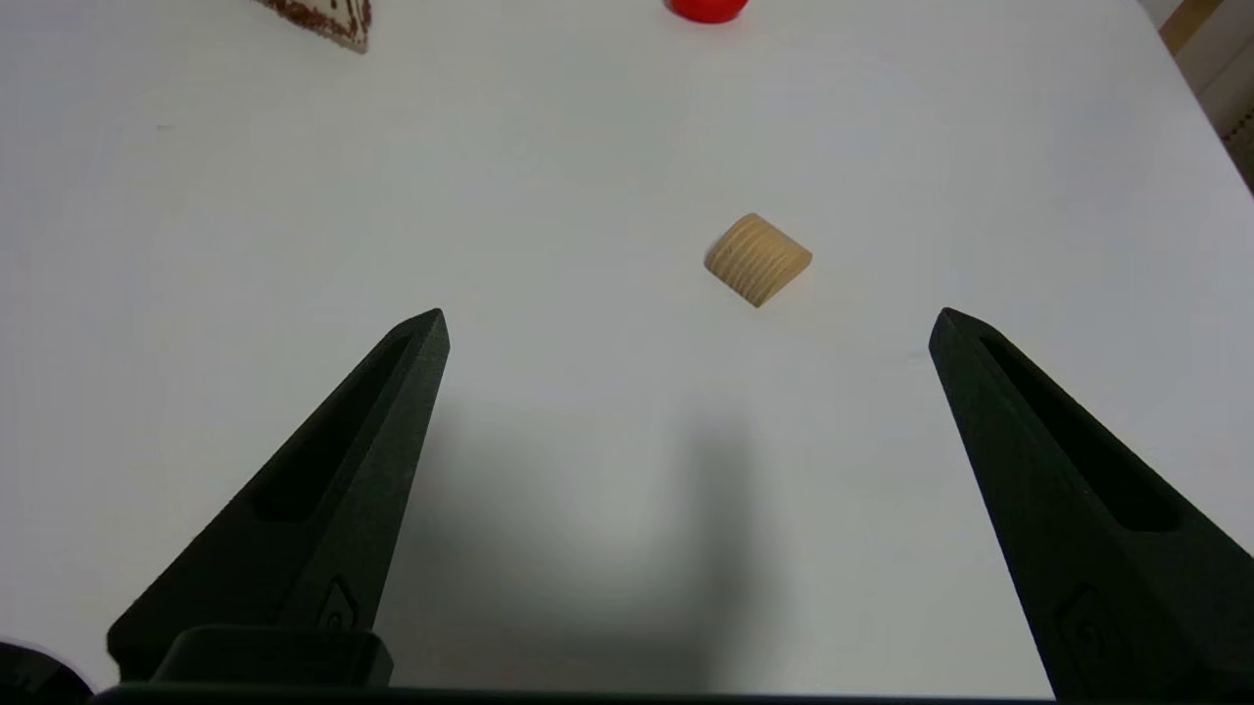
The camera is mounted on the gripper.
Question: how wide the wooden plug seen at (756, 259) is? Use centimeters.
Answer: 3.3 centimeters

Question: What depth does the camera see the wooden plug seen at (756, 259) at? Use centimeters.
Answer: 25.7 centimeters

